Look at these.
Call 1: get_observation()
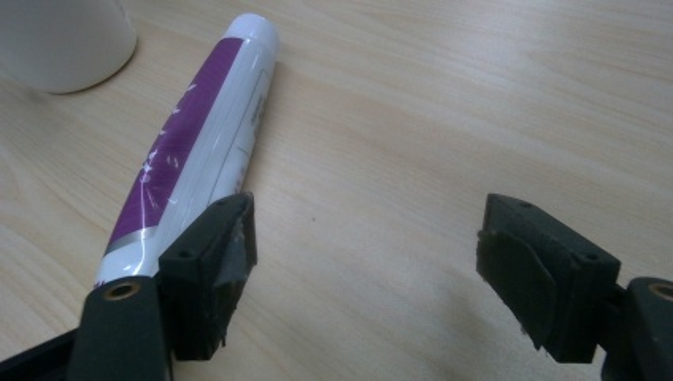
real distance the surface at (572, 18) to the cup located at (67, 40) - 26.6 centimeters.
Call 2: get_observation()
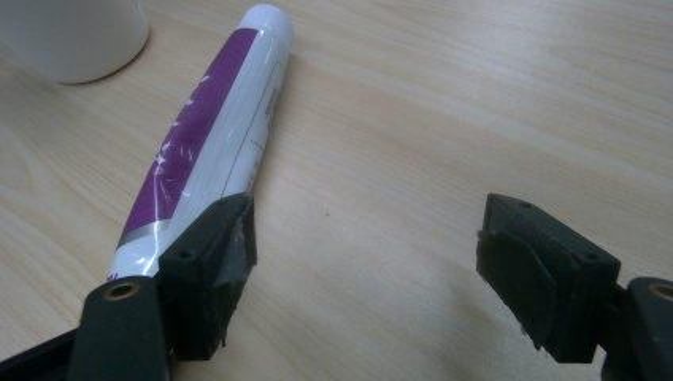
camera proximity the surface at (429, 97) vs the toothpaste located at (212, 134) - The toothpaste located at (212, 134).
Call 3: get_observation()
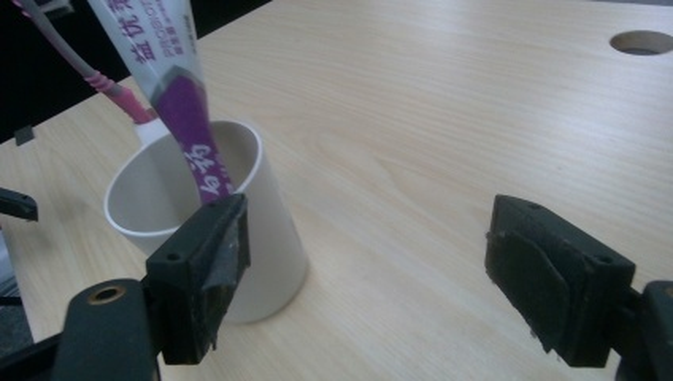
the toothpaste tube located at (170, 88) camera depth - 14.7 centimeters.
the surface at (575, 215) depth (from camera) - 21.2 centimeters.
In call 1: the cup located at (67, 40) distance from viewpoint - 17.5 centimeters.
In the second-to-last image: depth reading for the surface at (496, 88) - 16.1 centimeters.
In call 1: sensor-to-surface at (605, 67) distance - 16.4 centimeters.
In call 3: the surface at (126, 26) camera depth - 13.9 centimeters.
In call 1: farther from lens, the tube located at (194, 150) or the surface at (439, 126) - The surface at (439, 126).
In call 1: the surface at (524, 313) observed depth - 7.5 centimeters.
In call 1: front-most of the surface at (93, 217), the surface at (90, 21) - The surface at (93, 217).
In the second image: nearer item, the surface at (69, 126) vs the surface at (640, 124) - The surface at (640, 124).
